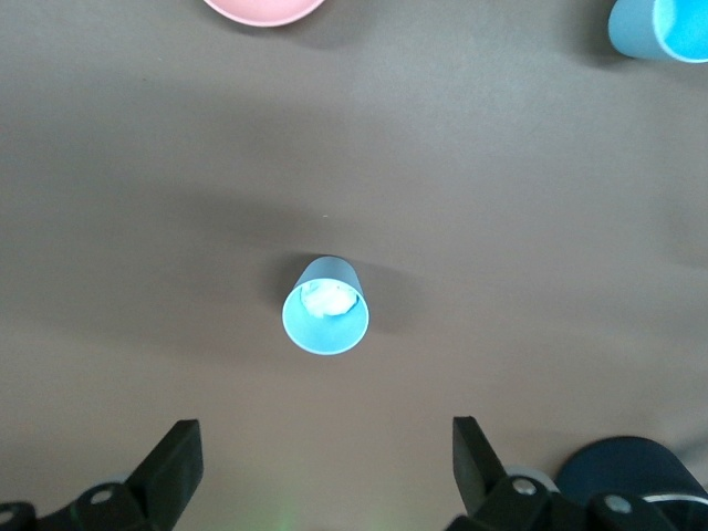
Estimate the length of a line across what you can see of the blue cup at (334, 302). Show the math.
Real span ~ 9.0 cm
Edges: (303, 349), (355, 271)
Span in pixels = sqrt((355 - 303)**2 + (349 - 271)**2) = 94 px
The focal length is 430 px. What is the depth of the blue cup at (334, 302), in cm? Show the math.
Depth = focal length * real span / span in pixels = 430 * 9.0 / 94 = 41.2 cm
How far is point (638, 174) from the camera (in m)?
0.404
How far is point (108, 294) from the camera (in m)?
0.477
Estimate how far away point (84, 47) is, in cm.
38.1
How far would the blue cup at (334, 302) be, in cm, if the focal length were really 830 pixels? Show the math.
Depth = focal length * real span / span in pixels = 830 * 9.0 / 94 = 79.5 cm
